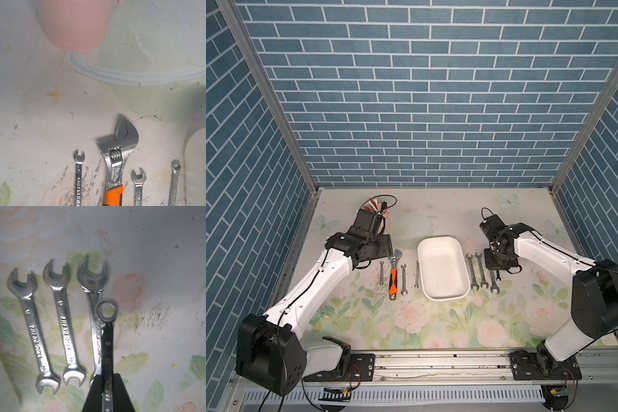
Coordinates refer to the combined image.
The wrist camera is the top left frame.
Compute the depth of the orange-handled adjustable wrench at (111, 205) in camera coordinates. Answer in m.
Somewhere near 0.222 m.
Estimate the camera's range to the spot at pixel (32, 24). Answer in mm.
Roughly 268 mm from the viewpoint.
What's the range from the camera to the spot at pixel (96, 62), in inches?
Close to 10.7 in.
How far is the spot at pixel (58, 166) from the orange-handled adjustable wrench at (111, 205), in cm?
~8.3 cm
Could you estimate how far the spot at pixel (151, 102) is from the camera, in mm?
Roughly 272 mm.
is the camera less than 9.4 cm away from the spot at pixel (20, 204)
No.
